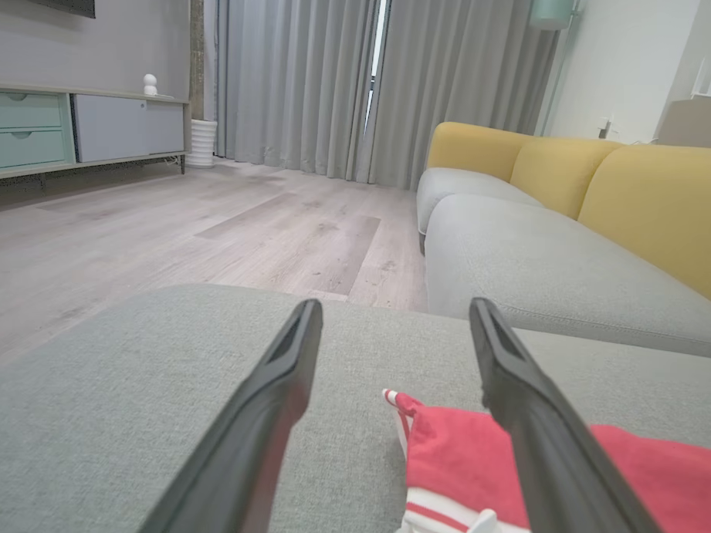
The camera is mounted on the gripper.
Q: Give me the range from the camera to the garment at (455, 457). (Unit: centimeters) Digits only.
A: 19.2
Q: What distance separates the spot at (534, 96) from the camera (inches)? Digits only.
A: 128.6
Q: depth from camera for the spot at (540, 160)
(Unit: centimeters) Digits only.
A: 208.0
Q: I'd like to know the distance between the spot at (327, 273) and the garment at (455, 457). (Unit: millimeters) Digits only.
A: 1298
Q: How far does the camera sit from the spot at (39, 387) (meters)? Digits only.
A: 0.276
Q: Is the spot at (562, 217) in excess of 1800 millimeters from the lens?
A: No.
